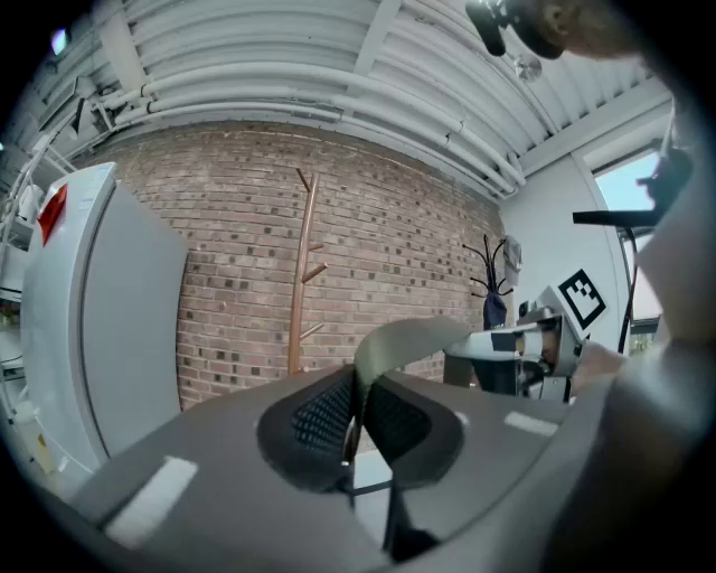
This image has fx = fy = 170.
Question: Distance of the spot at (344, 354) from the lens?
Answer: roughly 83 centimeters

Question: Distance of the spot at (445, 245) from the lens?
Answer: roughly 116 centimeters

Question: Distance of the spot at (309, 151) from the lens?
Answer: roughly 92 centimeters

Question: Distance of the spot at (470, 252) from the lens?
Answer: roughly 124 centimeters

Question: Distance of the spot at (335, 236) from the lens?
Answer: roughly 89 centimeters

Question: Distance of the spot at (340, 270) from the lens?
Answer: roughly 88 centimeters

